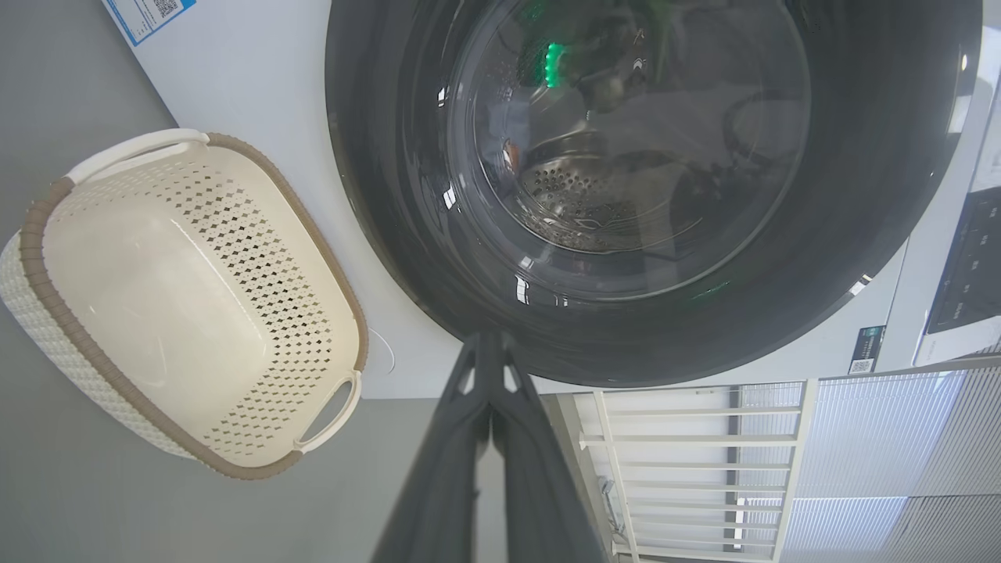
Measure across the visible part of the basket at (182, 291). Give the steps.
Physical size ≈ 28.5 cm
Edge pixels: (84, 162), (305, 452)
Size in pixels = √((305 - 84)² + (452 - 162)²) = 365 px
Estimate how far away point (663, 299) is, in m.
0.35
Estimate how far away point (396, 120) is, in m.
0.31
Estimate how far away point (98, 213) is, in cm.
32.4
